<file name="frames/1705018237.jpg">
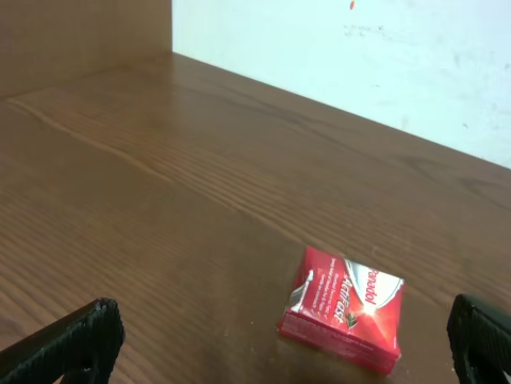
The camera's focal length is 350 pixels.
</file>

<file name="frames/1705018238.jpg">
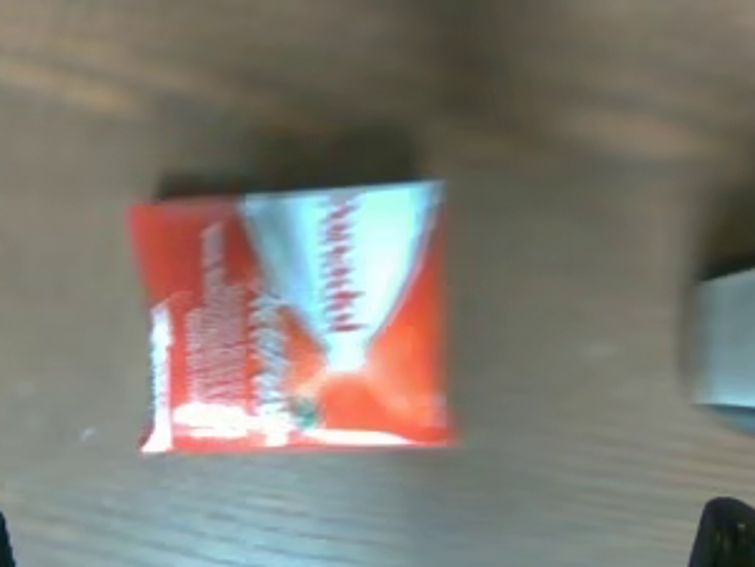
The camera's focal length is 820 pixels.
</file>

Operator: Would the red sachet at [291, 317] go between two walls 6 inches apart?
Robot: Yes.
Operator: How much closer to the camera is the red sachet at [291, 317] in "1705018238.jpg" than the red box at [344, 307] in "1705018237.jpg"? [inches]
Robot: 1.4
